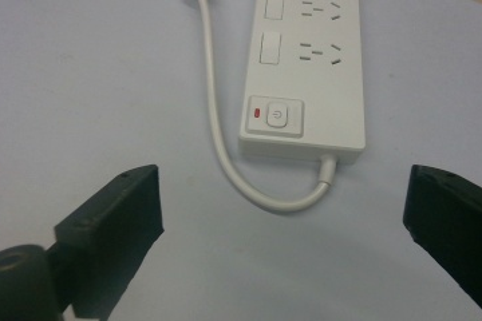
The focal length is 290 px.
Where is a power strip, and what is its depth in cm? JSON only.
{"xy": [304, 99], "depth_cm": 20.1}
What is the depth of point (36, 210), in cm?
19.3
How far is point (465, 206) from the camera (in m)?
0.07
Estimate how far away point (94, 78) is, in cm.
23.2
